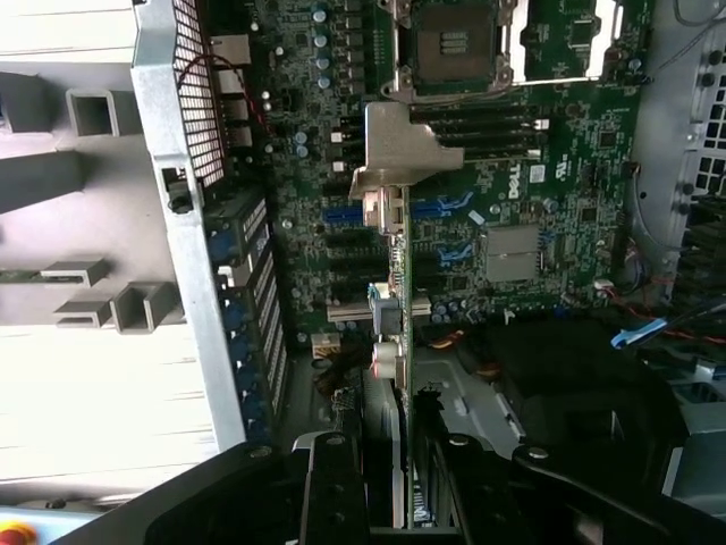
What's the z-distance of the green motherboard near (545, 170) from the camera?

Roughly 34.7cm from the viewpoint.

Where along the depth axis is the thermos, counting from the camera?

This photo doesn't show any thermos.

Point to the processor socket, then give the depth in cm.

(454, 39), 30.8cm

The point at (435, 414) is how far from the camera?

Somewhere near 12.7cm.

